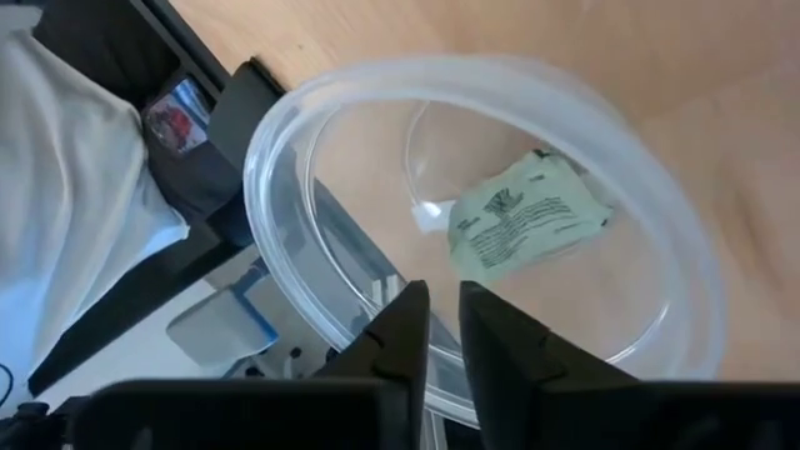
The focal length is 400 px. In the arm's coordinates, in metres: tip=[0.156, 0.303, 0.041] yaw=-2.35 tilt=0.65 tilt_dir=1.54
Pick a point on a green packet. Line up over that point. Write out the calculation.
Green packet: at (531, 210)
Where the gripper would land: (490, 215)
Offset right in the picture ≈ 0.011 m
Offset up in the picture ≈ 0.007 m
Picture right, in the arm's axes = (cos(yaw), sin(yaw)) = (cos(-2.35), sin(-2.35)) = (-0.703, -0.711)
Picture up, in the arm's axes = (-sin(yaw), cos(yaw)) = (0.711, -0.703)
Move = offset right × picture right + offset up × picture up = 0.011 × (-0.703, -0.711) + 0.007 × (0.711, -0.703) = (-0.003, -0.013) m
Target = tip + move = (0.156, 0.303) + (-0.003, -0.013) = (0.153, 0.290) m
Distance to move = √((-0.003)² + (-0.013)²) = 0.013 m
Lined up before the move (within 0.02 m)? 0.013 < 0.02, so yes
